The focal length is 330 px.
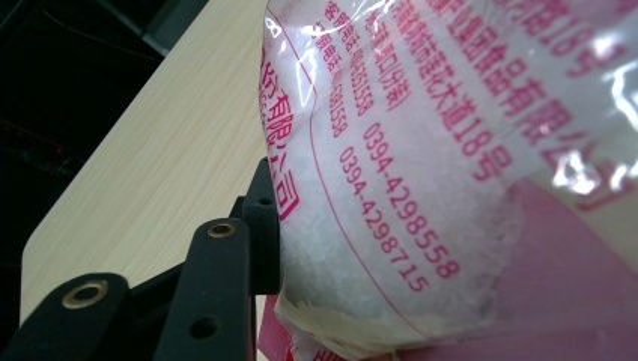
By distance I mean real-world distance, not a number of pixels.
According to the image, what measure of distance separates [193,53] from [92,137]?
153.5 cm

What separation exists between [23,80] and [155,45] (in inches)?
20.49

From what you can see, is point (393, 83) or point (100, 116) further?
point (100, 116)

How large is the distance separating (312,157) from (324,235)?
1.7 centimetres

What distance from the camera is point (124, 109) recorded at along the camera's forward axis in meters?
1.466

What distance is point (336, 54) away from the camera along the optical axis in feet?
0.248

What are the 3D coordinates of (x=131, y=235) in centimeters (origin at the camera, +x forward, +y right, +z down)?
(28.3, -16.3, 4.8)

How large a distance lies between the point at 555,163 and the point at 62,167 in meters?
1.942

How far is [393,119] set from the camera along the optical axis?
61 mm

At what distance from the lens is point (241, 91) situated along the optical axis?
0.934 feet

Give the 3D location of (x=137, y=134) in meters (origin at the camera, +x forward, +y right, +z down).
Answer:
(0.369, -0.206, -0.053)

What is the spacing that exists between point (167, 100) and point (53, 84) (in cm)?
137.4

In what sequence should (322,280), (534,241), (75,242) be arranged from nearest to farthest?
(534,241)
(322,280)
(75,242)

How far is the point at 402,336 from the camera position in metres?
0.063

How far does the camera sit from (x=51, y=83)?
1328 mm

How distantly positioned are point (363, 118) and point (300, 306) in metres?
0.045

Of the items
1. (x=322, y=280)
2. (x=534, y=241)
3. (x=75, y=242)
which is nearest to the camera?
(x=534, y=241)

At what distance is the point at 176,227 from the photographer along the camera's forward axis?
0.251m

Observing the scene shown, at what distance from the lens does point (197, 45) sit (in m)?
0.385

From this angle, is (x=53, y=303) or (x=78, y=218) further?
(x=78, y=218)

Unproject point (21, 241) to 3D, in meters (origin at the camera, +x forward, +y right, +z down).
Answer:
(1.097, -1.006, 0.205)

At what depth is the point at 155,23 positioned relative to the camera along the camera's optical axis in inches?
55.60
